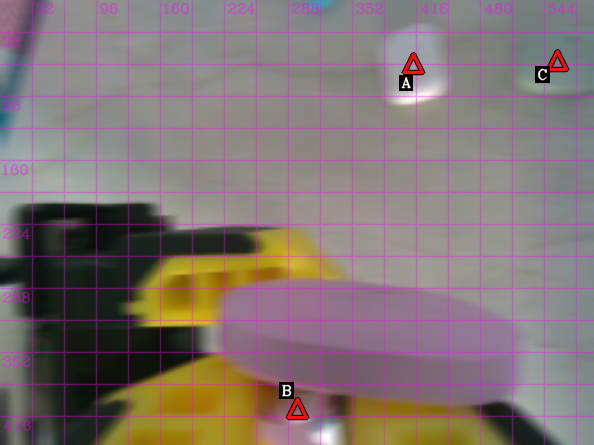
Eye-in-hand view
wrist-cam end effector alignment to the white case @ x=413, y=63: 3.6 in to the right and 2.4 in up
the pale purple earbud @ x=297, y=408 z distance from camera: 3.5 in
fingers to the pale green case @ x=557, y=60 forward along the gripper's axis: 7.7 in
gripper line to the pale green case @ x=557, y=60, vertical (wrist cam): 2.5 in up
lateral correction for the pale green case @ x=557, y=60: Right
